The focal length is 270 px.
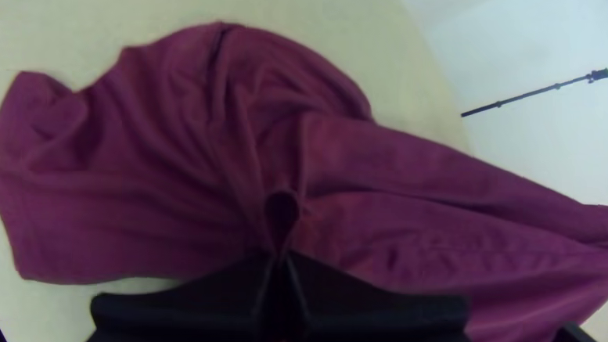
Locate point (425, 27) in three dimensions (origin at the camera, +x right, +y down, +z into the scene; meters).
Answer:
(0.778, -0.906, 1.402)

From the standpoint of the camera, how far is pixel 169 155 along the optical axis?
0.479 ft

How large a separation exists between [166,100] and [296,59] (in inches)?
4.89

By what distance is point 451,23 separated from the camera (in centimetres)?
133.9

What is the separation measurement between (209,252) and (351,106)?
18.8cm

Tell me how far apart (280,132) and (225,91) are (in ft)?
0.170

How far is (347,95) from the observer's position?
0.254 m

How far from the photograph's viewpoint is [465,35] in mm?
1328

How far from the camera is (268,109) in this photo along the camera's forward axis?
20.2 cm

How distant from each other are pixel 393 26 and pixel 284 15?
250mm

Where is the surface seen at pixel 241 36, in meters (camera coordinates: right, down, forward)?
(-0.048, -0.110, 0.196)

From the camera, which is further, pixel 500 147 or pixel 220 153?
pixel 500 147

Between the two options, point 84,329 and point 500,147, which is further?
point 500,147

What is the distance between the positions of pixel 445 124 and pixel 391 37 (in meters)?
0.176

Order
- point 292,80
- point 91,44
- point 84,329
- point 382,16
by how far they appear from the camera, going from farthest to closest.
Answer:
point 382,16
point 292,80
point 91,44
point 84,329

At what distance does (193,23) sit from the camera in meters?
0.187

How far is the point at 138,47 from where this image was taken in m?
0.152

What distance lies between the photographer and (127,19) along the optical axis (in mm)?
153

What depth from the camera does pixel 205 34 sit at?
17.9cm

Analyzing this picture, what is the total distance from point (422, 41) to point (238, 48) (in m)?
0.440

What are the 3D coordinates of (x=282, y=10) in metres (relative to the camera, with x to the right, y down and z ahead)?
(-0.019, -0.171, 0.250)

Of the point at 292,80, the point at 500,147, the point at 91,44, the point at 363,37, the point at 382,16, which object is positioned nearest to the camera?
the point at 91,44
